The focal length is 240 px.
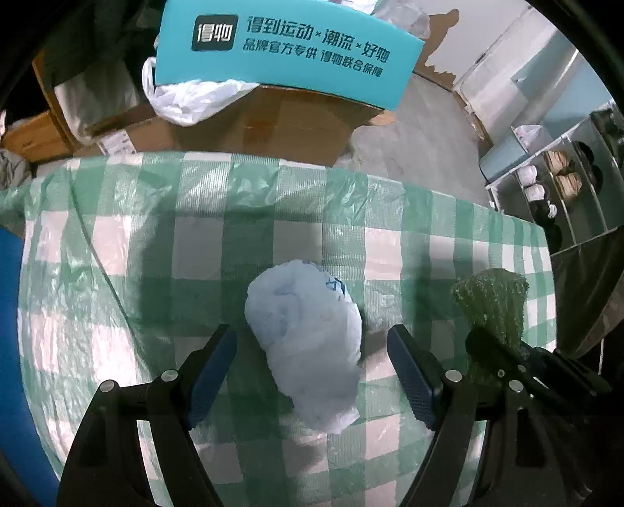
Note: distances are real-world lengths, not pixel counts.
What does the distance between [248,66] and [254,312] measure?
0.938 ft

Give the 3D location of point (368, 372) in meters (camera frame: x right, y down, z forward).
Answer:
(0.039, 0.074, 0.145)

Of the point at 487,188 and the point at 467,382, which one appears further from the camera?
the point at 487,188

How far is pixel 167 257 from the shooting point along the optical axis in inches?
4.66

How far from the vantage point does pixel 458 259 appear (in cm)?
17.9

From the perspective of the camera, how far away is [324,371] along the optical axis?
0.101m

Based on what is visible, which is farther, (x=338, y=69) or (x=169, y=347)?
(x=338, y=69)

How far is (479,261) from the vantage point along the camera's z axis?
7.38 inches

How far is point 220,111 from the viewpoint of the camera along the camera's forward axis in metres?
0.278

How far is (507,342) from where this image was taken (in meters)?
0.106

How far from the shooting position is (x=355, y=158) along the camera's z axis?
66.1 cm

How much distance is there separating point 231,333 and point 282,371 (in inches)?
1.17

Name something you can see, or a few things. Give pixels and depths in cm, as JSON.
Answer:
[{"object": "table", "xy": [117, 241], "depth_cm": 10.7}]

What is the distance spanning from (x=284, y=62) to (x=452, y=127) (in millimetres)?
1155

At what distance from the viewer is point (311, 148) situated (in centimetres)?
41.7

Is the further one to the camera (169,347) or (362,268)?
(362,268)

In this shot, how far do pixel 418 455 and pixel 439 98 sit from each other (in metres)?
1.577

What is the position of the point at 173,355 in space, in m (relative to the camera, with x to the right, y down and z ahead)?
(-0.076, 0.052, 0.111)
